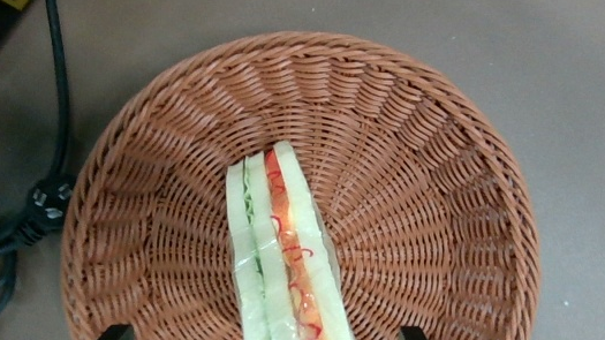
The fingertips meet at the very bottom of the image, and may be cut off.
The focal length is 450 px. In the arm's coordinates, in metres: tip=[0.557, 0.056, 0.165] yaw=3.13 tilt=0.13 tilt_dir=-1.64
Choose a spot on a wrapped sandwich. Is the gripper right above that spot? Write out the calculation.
Wrapped sandwich: at (282, 280)
Going straight down, the gripper lands at: (276, 291)
Gap right in the image ≈ 0.003 m
Gap up in the image ≈ 0.004 m
Image right, in the arm's axes = (cos(yaw), sin(yaw)) = (cos(3.13), sin(3.13)) = (-1.000, 0.012)
Image up, in the arm's axes = (-sin(yaw), cos(yaw)) = (-0.012, -1.000)
Move = gap right × image right + gap up × image up = 0.003 × (-1.000, 0.012) + 0.004 × (-0.012, -1.000) = (-0.003, -0.004) m
Goal = tip + move = (0.557, 0.056) + (-0.003, -0.004) = (0.554, 0.052) m
Distance to move = √((-0.003)² + (-0.004)²) = 0.005 m
Lined up (within 0.02 m)? 0.005 < 0.02, so yes
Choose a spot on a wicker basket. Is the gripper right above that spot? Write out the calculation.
Wicker basket: at (451, 160)
Going straight down, the gripper lands at: (276, 291)
Gap right in the image ≈ 0.111 m
Gap up in the image ≈ 0.065 m
Image right, in the arm's axes = (cos(yaw), sin(yaw)) = (cos(3.13), sin(3.13)) = (-1.000, 0.012)
Image up, in the arm's axes = (-sin(yaw), cos(yaw)) = (-0.012, -1.000)
Move = gap right × image right + gap up × image up = 0.111 × (-1.000, 0.012) + 0.065 × (-0.012, -1.000) = (-0.112, -0.064) m
Goal = tip + move = (0.557, 0.056) + (-0.112, -0.064) = (0.445, -0.008) m
Distance to move = √((-0.112)² + (-0.064)²) = 0.129 m
Lined up (within 0.02 m)? 0.129 ≥ 0.02, so no
